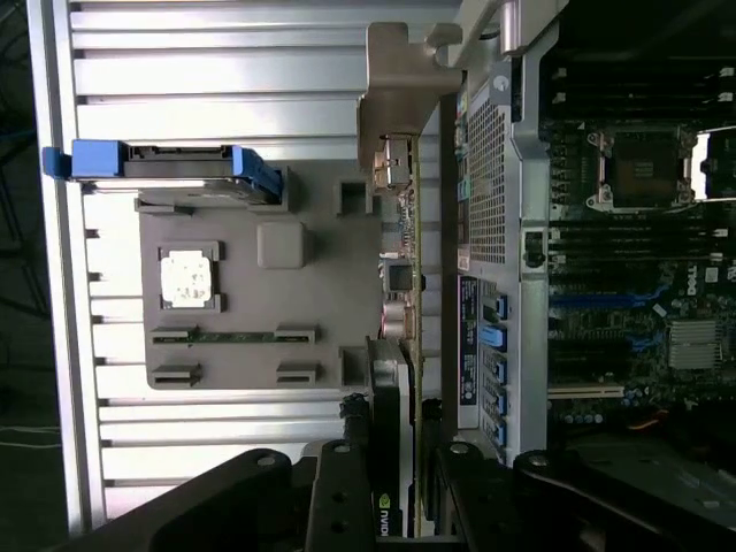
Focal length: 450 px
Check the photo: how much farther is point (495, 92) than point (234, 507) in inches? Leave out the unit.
6.7

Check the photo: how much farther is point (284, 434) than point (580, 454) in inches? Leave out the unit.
2.3

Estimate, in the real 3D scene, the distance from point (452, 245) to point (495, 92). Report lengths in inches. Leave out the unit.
6.3

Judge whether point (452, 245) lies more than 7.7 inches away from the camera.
Yes

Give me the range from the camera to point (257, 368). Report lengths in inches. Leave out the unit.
16.5

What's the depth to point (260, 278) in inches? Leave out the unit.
16.3

